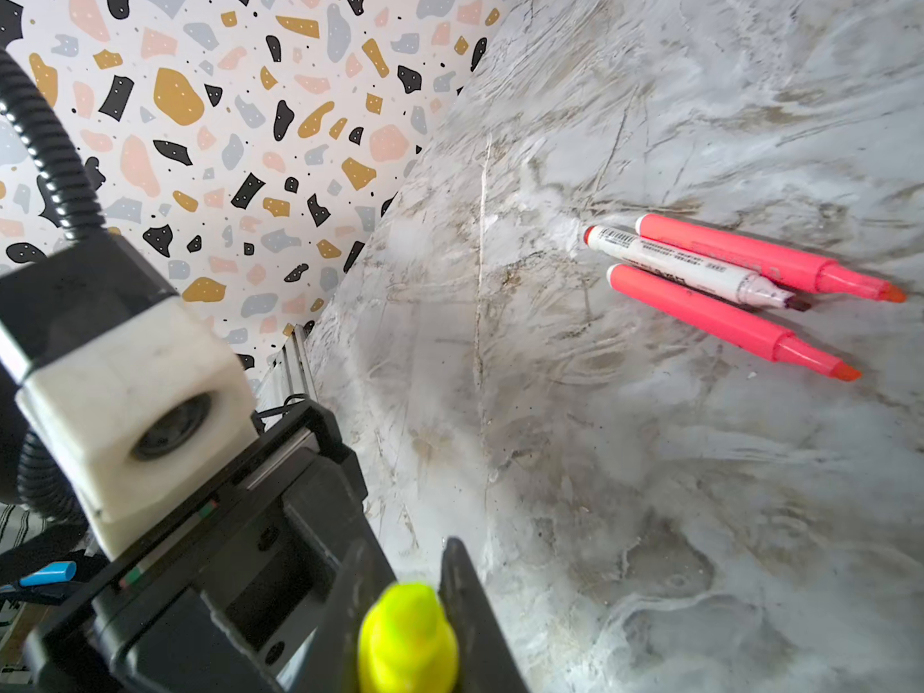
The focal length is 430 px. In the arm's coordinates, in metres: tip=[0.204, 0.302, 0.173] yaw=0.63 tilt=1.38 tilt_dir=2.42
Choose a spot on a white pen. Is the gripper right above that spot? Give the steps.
White pen: pixel (686, 267)
Where the gripper would land: (702, 664)
Offset right in the image ≈ 0.073 m, ignoring height (the point only appears left of the landing spot because of the viewpoint)
Offset up in the image ≈ 0.145 m
Image right, in the arm's axes = (cos(yaw), sin(yaw)) = (cos(0.63), sin(0.63)) = (0.808, 0.589)
Image up, in the arm's axes = (-sin(yaw), cos(yaw)) = (-0.589, 0.808)
Move = offset right × image right + offset up × image up = 0.073 × (0.808, 0.589) + 0.145 × (-0.589, 0.808) = (-0.026, 0.160) m
Target = tip + move = (0.204, 0.302) + (-0.026, 0.160) = (0.178, 0.462) m
Length of the move = √((-0.026)² + 0.160²) = 0.162 m
Lined up (within 0.02 m)? 0.162 ≥ 0.02, so no
